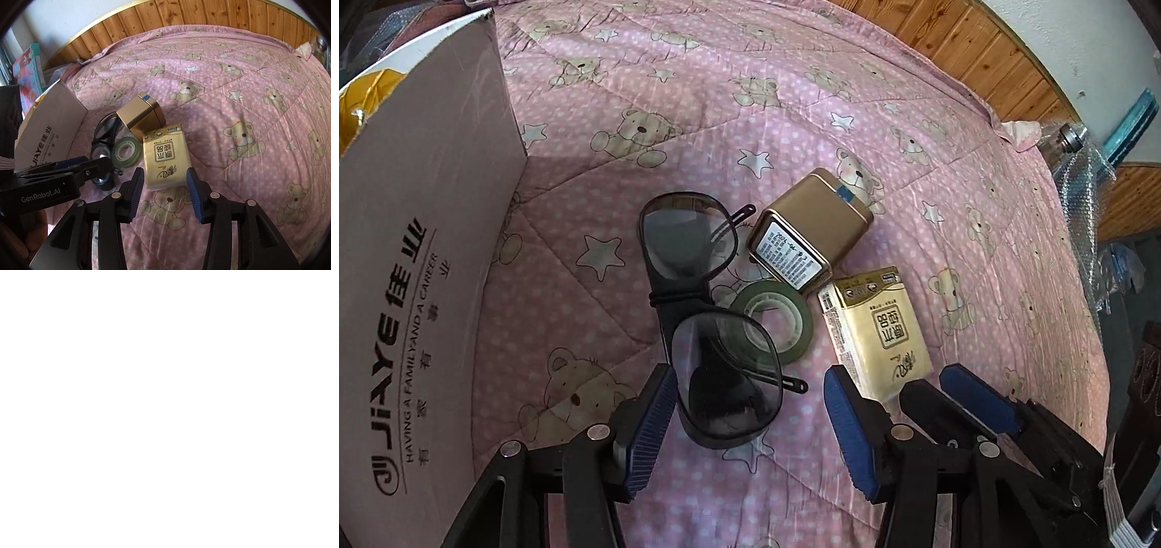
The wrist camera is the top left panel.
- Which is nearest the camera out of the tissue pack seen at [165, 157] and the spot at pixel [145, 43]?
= tissue pack seen at [165, 157]
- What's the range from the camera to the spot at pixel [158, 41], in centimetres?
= 41.7
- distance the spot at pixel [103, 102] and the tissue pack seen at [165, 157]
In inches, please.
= 9.4
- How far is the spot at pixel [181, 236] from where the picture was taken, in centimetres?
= 11.2
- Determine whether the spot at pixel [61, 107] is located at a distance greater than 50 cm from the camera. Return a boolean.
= False
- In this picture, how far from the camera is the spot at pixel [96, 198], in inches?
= 6.3
